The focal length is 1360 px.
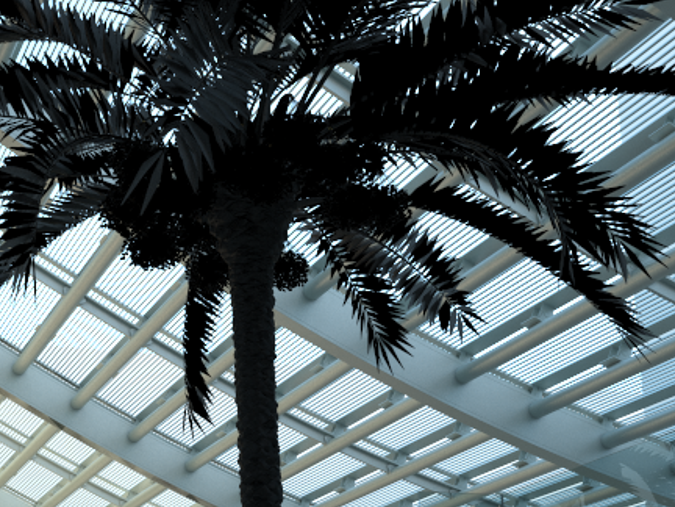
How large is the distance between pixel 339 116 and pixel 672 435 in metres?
2.78

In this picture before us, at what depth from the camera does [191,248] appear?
8.48 meters

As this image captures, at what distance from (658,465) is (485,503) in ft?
4.18

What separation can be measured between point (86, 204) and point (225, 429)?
34.0 feet

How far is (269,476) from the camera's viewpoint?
292 inches

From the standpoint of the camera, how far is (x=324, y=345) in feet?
47.7

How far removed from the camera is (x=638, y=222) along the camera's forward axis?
861cm

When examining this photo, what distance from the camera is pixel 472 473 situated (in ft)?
59.3

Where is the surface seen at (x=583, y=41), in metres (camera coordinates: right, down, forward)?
(1.78, -1.49, 10.92)

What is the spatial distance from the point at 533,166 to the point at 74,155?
9.10ft

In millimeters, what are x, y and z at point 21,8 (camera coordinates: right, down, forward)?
(-1673, -1271, 7500)

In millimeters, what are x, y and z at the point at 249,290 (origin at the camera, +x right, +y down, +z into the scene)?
(-493, 200, 7810)

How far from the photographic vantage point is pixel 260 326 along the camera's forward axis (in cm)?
775

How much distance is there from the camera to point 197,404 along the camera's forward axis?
9.71 meters

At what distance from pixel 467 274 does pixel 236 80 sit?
23.5ft

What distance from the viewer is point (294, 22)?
7.62 metres

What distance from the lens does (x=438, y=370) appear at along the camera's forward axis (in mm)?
14894
